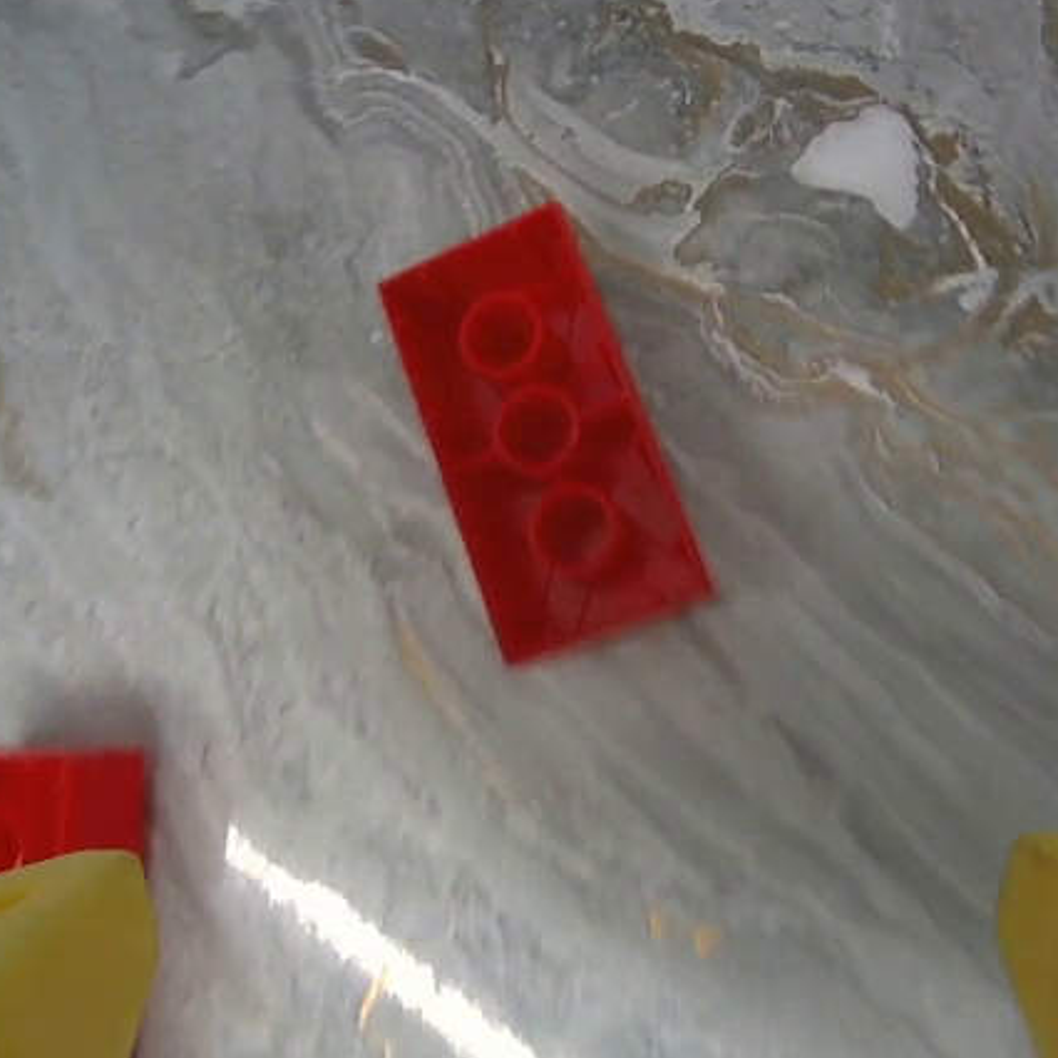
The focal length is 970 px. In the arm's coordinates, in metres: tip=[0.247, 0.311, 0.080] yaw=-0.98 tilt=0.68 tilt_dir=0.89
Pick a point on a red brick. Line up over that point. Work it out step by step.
Red brick: at (16, 815)
Going straight down, the gripper lands at: (668, 822)
Gap right in the picture ≈ -0.102 m
Gap up in the picture ≈ 0.003 m
Picture right, in the arm's axes = (cos(yaw), sin(yaw)) = (cos(-0.98), sin(-0.98)) = (0.557, -0.830)
Picture up, in the arm's axes = (-sin(yaw), cos(yaw)) = (0.830, 0.557)
Move = gap right · picture right + gap up · picture up = -0.102 · (0.557, -0.830) + 0.003 · (0.830, 0.557) = (-0.054, 0.086) m
Target = tip + move = (0.247, 0.311) + (-0.054, 0.086) = (0.193, 0.397) m
Distance to move = √((-0.054)² + 0.086²) = 0.102 m
Lined up before moving (within 0.02 m)? 0.102 ≥ 0.02, so no
